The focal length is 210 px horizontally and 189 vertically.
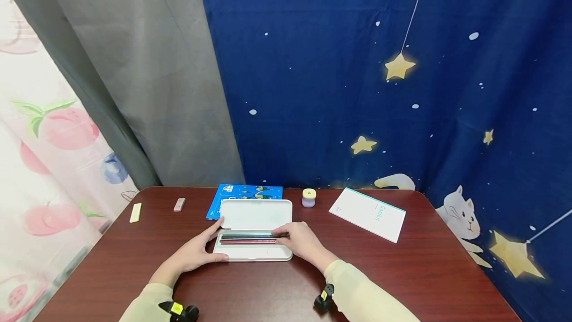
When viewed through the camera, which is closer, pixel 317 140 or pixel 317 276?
pixel 317 276

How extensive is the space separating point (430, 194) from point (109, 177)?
1.01 m

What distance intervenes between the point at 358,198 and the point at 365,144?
210 millimetres

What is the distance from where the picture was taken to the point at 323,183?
2.421 feet

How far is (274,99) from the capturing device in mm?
533

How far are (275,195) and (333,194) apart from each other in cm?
20.0

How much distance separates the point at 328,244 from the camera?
591mm

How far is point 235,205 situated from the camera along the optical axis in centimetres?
59.8

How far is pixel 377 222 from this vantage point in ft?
2.09

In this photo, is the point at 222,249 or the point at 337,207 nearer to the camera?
the point at 222,249

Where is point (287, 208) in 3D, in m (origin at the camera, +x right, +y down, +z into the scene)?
(-0.010, 0.150, 0.599)

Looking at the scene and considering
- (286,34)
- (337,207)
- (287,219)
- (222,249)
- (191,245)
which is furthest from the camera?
(337,207)

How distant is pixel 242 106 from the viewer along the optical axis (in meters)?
0.55

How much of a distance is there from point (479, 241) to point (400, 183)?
10.76 inches

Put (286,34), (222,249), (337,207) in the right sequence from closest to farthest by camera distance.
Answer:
(286,34) → (222,249) → (337,207)

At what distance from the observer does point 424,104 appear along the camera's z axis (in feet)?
1.85

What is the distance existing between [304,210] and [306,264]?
0.19 metres

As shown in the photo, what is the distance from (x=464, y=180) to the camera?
597mm

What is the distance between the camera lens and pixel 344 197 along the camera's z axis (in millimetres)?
716

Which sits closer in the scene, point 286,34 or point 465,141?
point 286,34

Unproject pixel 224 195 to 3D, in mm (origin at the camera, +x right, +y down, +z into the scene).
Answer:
(-223, 129, 702)

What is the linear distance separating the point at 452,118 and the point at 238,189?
0.69 metres

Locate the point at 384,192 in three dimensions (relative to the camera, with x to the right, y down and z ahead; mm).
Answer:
(337, 127, 762)
